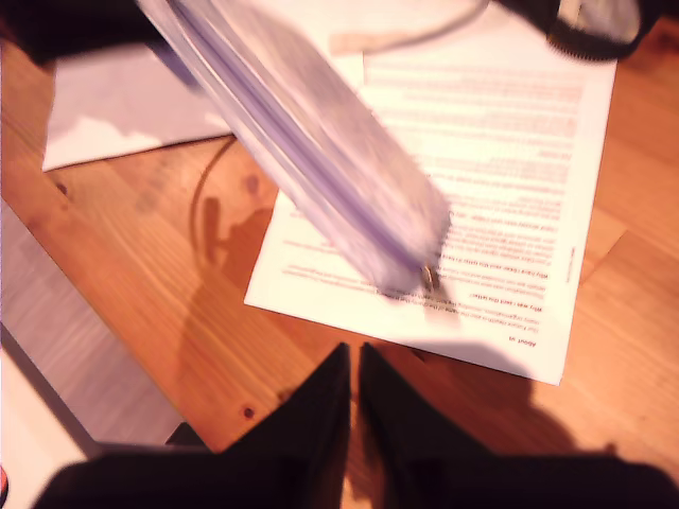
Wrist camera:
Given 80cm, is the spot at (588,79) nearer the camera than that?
yes
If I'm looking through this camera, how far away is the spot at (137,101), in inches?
16.7in.
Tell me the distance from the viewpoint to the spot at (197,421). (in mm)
It's about 323mm away.
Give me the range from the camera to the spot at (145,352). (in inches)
The depth is 13.8in.
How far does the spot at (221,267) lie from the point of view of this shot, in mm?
Maybe 354mm.
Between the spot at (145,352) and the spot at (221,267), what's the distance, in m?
I get 0.081m.
